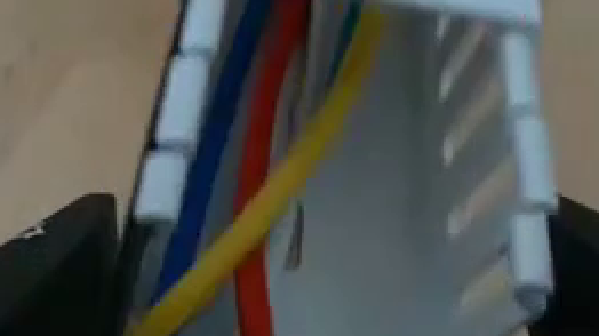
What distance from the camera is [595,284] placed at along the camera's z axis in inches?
3.40

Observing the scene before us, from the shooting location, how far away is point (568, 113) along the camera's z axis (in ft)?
0.54

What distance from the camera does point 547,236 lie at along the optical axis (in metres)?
0.10

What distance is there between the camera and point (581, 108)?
167 mm

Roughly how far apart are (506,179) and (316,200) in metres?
0.05

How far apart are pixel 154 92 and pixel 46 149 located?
0.02m

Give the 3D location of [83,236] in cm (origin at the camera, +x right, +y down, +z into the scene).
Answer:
(-2.6, 0.8, 8.8)

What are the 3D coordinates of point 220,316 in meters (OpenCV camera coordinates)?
(-0.014, 0.025, 0.128)

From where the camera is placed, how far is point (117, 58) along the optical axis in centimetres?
14.9

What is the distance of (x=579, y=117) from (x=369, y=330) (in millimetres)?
71

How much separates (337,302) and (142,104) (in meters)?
0.05

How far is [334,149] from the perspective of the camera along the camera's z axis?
146mm

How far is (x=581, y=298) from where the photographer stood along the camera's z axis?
0.09 metres

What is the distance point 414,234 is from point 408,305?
0.01m

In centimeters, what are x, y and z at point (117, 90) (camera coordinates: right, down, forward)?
(-3.7, -1.6, 14.5)

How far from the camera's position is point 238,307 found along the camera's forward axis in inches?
4.06

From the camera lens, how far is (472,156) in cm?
11.1
